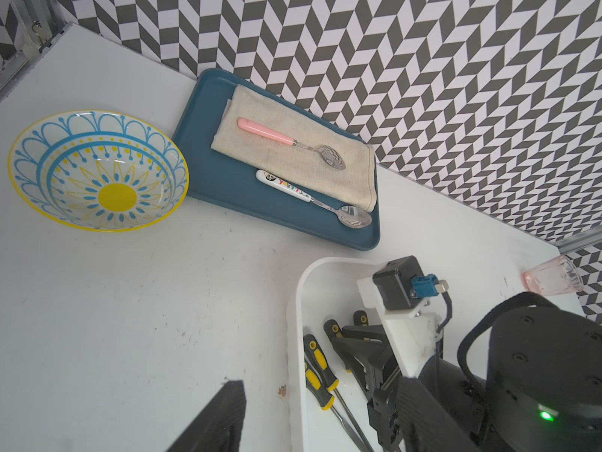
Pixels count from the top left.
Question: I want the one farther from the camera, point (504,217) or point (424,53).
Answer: point (504,217)

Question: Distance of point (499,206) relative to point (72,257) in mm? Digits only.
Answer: 817

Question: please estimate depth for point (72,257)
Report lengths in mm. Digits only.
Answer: 243

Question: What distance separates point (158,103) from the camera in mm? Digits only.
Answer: 363

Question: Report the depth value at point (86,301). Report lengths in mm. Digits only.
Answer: 233

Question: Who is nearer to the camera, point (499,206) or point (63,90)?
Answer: point (63,90)

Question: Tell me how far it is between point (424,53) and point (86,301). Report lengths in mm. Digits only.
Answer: 503

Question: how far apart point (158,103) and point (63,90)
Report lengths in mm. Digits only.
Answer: 101

